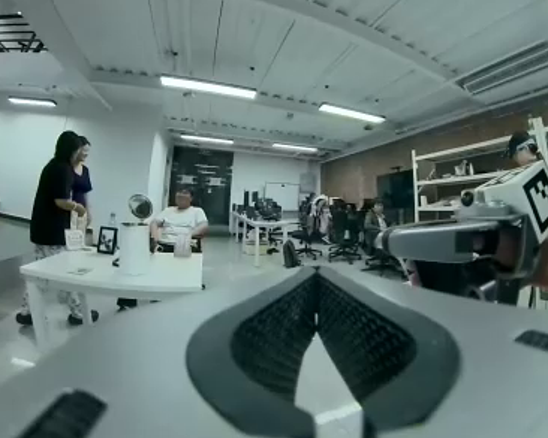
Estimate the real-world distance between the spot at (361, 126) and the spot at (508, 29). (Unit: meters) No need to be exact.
3.1 m.
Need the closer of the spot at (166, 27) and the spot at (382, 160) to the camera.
The spot at (166, 27).
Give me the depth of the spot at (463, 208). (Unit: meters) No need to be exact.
0.2 m.
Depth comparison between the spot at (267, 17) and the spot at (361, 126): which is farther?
The spot at (361, 126).
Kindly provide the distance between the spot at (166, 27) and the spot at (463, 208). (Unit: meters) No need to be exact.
2.9 m.
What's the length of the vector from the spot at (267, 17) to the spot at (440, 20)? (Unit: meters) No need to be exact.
1.8 m.
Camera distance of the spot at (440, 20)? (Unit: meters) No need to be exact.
1.2 m.
